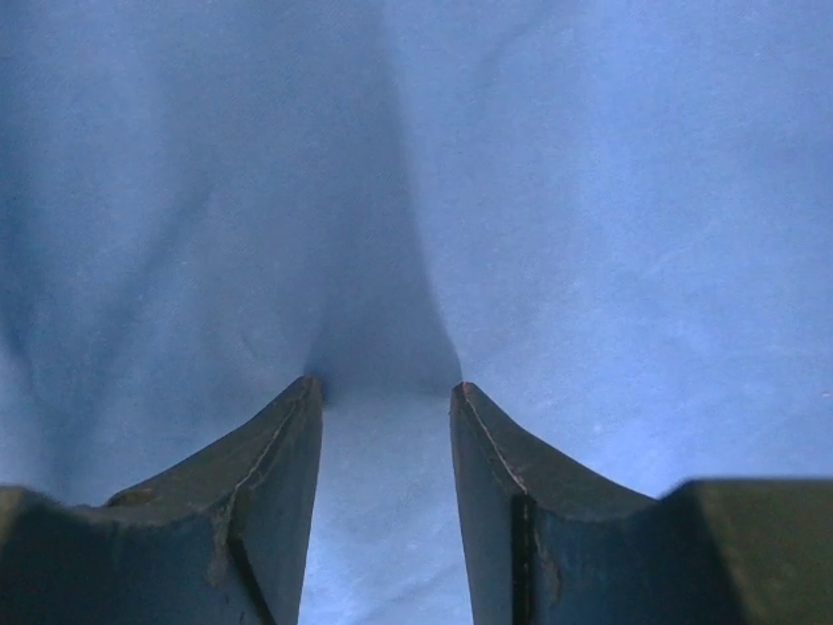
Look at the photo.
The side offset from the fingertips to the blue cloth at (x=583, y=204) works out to 48 millimeters right.
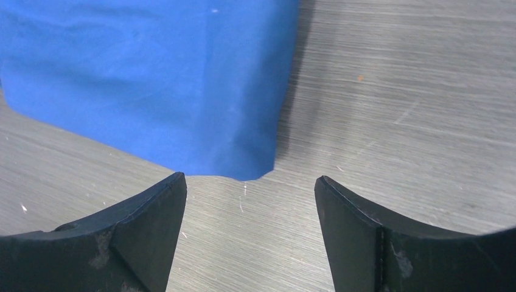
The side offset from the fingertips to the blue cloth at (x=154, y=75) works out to 95 millimeters left.
